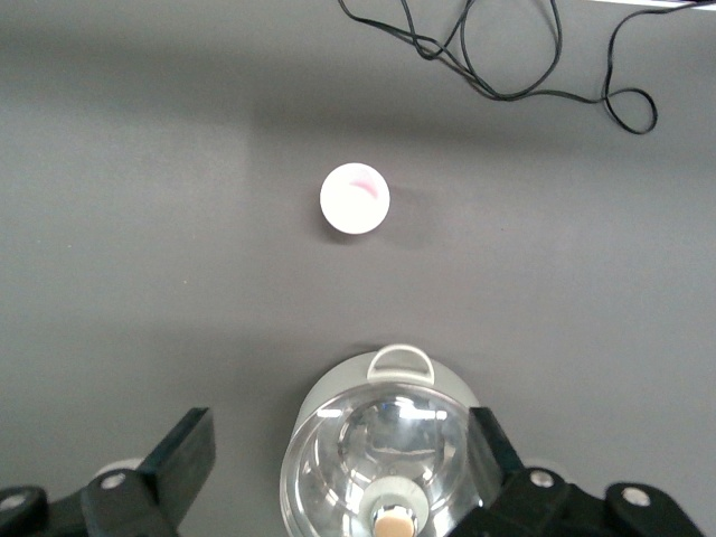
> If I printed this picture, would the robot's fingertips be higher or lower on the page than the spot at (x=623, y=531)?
higher
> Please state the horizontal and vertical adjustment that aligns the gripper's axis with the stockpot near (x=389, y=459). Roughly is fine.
right: 5 cm, down: 23 cm
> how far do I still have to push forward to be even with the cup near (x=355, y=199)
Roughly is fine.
39 cm
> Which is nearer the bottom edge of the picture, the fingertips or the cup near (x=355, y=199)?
the fingertips
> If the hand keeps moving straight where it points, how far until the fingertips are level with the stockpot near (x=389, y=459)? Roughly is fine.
37 cm
